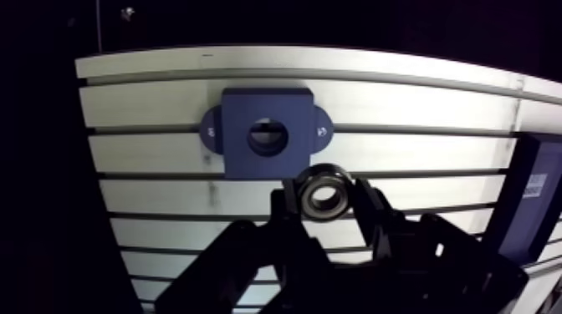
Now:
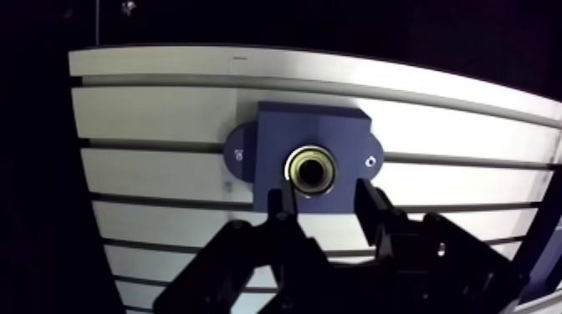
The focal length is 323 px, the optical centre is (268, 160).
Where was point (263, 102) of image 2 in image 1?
[227, 88]
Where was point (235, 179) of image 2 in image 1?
[211, 152]
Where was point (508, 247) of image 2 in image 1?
[480, 214]
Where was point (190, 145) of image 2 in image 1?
[175, 128]
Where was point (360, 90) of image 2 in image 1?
[308, 73]
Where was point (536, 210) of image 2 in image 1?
[504, 176]
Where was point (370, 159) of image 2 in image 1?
[321, 130]
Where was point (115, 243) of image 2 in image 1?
[120, 216]
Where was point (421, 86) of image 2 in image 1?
[363, 65]
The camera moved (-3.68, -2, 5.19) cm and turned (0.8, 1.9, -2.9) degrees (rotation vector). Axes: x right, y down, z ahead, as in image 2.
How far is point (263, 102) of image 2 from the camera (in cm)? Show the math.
Same point in image 1: (227, 88)
Lens distortion: small
With the camera's turn undone = (227, 88) rotated by (-0.8, -1.9, 2.9) degrees = (220, 90)
Disparity in x = 220 - 263 = -43 px
Pixels from centre = 220 - 268 = -48 px
Depth = (focal length * move right - pixels from centre * move ahead) / disparity = (323 * (-3.68) - (-48) * 5.19) / (-43) = (-1188.64 - (-249.12)) / (-43) = -939.52 / (-43) = 21.8 cm
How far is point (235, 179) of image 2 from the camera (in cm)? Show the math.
Same point in image 1: (211, 152)
Lens distortion: small
With the camera's turn undone = (211, 152) rotated by (-0.8, -1.9, 2.9) degrees = (200, 153)
Disparity in x = 200 - 235 = -35 px
Pixels from centre = 200 - 268 = -68 px
Depth = (focal length * move right - pixels from centre * move ahead) / disparity = (323 * (-3.68) - (-68) * 5.19) / (-35) = (-1188.64 - (-352.92)) / (-35) = -835.72 / (-35) = 23.9 cm
